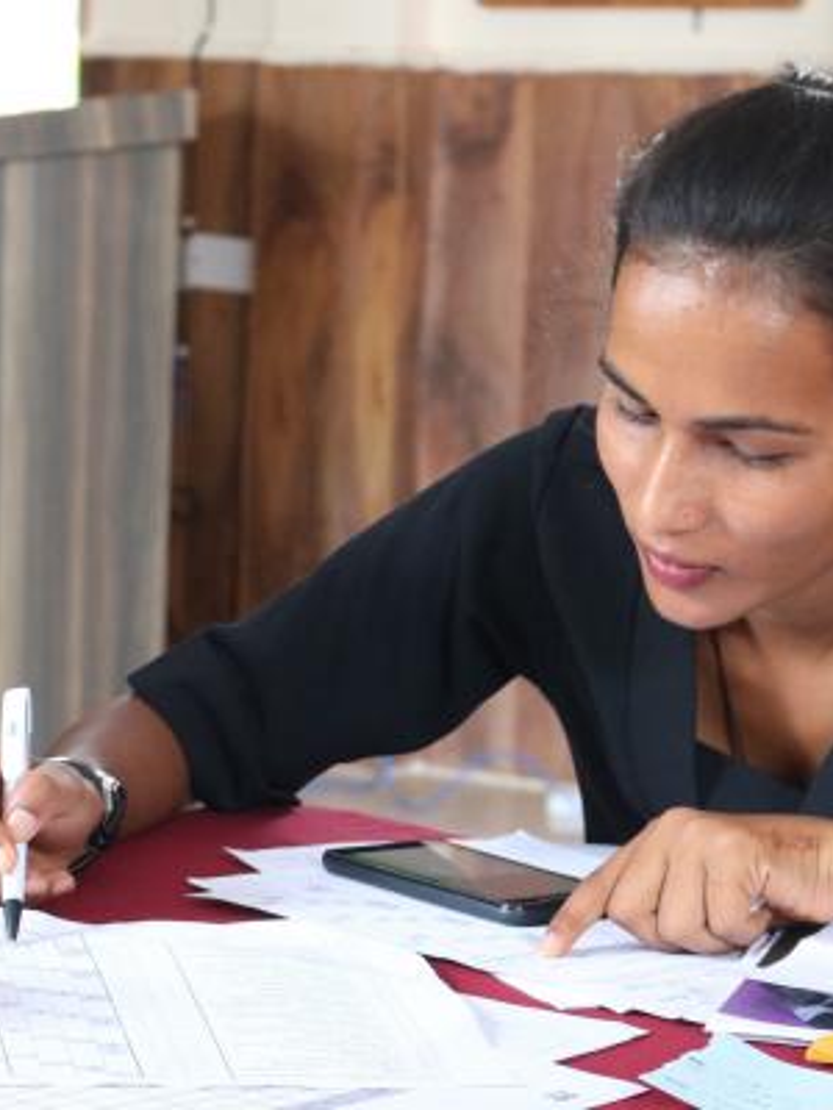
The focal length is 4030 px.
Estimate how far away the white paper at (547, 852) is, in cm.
153.4
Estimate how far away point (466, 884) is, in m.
1.47
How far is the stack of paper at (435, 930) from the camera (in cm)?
140.5
